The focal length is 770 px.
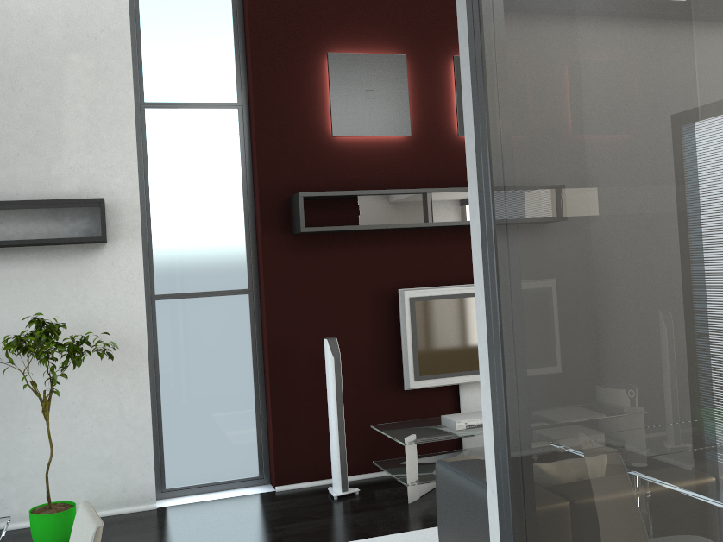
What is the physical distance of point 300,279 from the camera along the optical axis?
605 cm

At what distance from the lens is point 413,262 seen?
20.8 ft

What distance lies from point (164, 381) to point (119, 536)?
1.23 meters

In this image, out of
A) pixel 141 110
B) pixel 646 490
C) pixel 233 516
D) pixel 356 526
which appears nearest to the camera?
pixel 646 490

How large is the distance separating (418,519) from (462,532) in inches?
58.1

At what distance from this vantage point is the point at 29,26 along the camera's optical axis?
17.9ft

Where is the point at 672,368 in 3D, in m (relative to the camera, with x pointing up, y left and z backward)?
(-0.15, -0.48, -1.20)

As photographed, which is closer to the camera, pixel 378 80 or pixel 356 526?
pixel 356 526

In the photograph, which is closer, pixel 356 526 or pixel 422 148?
pixel 356 526

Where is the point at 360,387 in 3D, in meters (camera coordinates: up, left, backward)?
(-0.94, 0.01, -6.19)

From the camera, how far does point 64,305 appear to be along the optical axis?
216 inches

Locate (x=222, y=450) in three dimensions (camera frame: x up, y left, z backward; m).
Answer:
(-1.42, 1.10, -6.05)

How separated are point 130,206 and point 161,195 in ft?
1.11

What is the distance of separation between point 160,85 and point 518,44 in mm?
4867

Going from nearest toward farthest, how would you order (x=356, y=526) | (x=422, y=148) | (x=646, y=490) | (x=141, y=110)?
(x=646, y=490) → (x=356, y=526) → (x=141, y=110) → (x=422, y=148)

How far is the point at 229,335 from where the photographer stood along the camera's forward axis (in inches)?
239

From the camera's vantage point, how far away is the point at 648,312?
1.24 metres

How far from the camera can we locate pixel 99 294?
5.57m

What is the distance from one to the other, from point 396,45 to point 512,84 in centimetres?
495

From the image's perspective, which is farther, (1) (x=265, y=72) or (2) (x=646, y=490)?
(1) (x=265, y=72)

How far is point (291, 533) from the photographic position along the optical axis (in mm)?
4961

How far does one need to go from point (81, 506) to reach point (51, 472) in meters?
3.29

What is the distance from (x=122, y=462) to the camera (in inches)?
221
